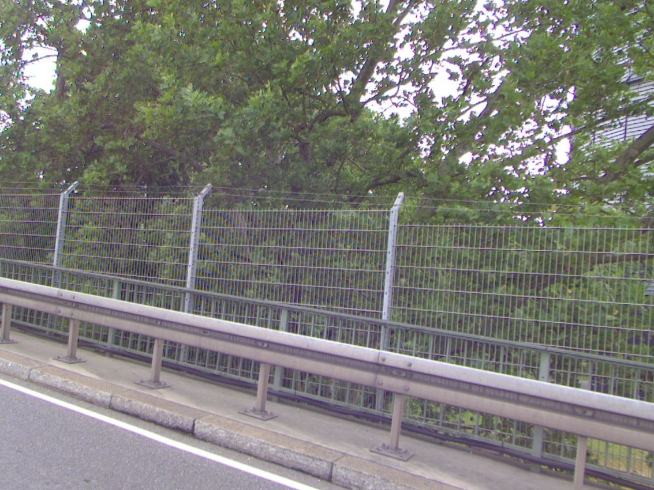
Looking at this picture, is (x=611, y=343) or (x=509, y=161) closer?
(x=611, y=343)

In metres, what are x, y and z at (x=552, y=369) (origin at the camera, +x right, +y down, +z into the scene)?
(1.88, 1.02, 5.04)

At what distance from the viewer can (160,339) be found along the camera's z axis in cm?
576

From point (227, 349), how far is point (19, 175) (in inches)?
391

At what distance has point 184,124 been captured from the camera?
29.2 ft

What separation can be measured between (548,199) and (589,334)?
1.54m

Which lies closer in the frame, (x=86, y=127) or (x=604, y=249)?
(x=604, y=249)

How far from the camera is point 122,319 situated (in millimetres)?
6066

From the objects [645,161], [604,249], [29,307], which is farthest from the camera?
[645,161]

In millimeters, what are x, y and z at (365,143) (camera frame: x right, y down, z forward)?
(453, -1237, 7369)

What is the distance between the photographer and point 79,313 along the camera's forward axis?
20.5 feet

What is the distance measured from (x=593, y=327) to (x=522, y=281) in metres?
0.91

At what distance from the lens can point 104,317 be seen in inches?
240

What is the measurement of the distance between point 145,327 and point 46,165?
7200 mm

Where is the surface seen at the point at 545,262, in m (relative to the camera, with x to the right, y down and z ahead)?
(2.17, 0.17, 6.04)

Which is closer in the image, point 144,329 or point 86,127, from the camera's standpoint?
point 144,329

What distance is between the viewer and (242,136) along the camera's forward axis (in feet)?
24.8

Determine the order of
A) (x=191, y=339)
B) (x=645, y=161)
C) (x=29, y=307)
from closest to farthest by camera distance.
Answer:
(x=191, y=339) < (x=29, y=307) < (x=645, y=161)

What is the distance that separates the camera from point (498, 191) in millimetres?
7345

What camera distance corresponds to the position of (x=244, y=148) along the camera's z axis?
297 inches

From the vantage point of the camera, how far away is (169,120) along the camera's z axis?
27.3ft

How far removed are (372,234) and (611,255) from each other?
292 cm

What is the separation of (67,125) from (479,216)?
8691 mm
